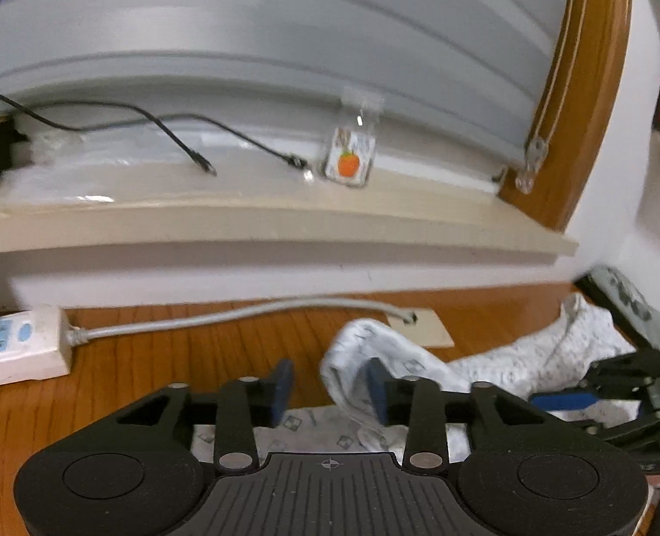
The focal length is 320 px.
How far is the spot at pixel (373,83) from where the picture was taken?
I'd say 28.8 cm.
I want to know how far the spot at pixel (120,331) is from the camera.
The spot at pixel (120,331) sits about 21.9 cm away.
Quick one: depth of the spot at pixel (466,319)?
The camera is 36.6 cm from the spot at pixel (466,319).
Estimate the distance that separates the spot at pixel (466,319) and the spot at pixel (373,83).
Roughly 28.7 cm in a straight line.
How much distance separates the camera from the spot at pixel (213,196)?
20.4 cm from the camera.
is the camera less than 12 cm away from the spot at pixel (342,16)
Nope.
